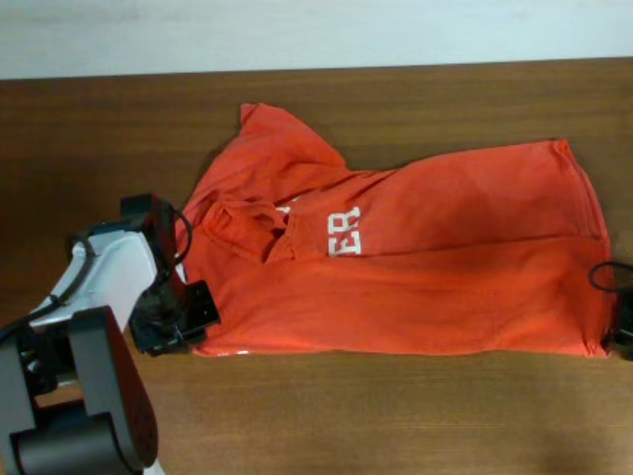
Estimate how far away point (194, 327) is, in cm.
83.4
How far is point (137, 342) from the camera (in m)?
0.823
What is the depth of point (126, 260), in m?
0.624
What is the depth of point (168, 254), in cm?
71.6
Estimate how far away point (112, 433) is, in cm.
48.8
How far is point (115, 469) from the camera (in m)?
0.497
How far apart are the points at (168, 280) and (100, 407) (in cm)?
27.9
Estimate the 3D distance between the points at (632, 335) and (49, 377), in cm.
61.9
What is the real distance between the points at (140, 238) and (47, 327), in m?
0.168
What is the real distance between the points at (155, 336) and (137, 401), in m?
0.330
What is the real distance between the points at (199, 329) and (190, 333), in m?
0.012
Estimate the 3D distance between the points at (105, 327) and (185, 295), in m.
0.314
